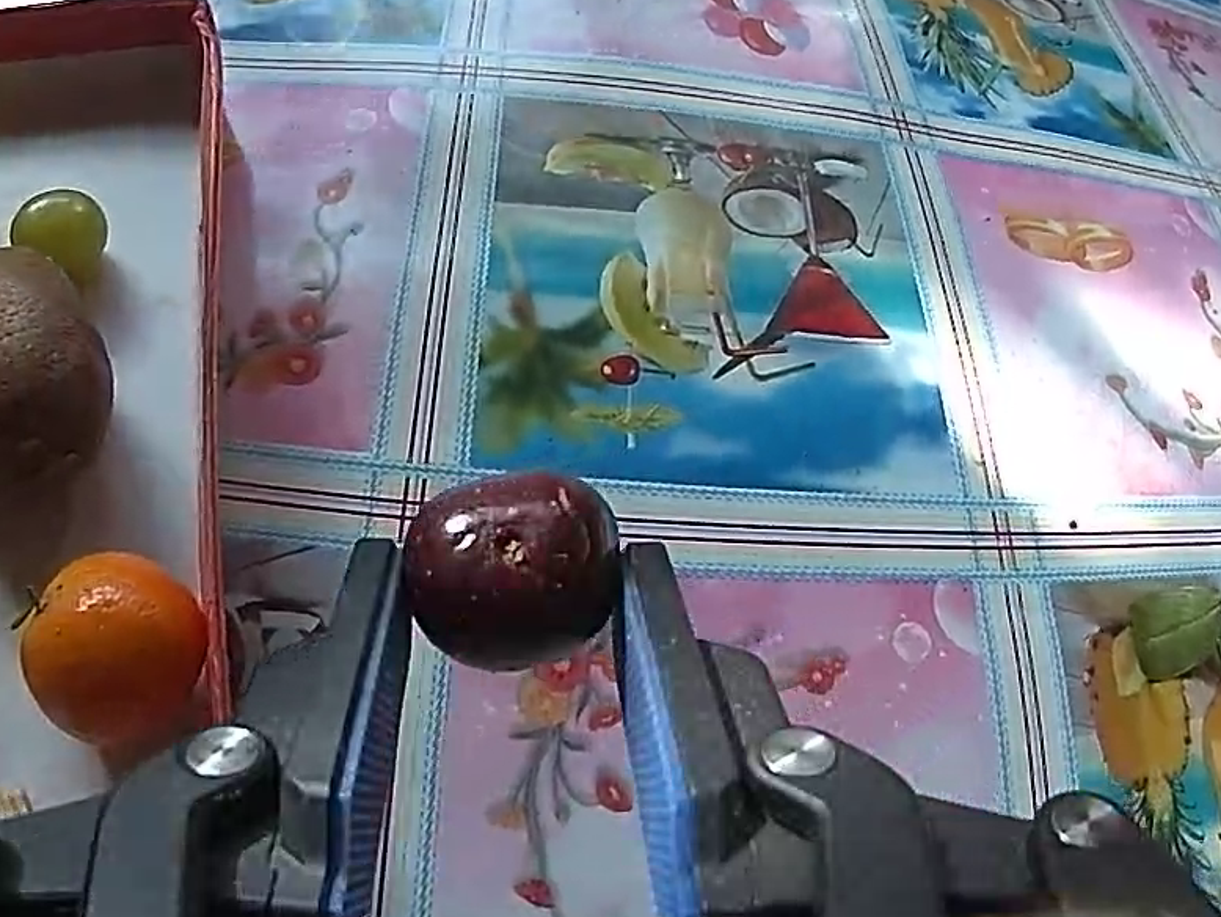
Check this for me: is the dark red plum narrower than 0.01 m? Write 1 for yes and 0 for no. 0
Camera stays still; the red tray @ (209, 264) moves. Right or left to be horizontally centred? Right
Does moving the red tray @ (209, 264) to where the dark red plum is mean moving it farther from the camera or closer to the camera? Closer
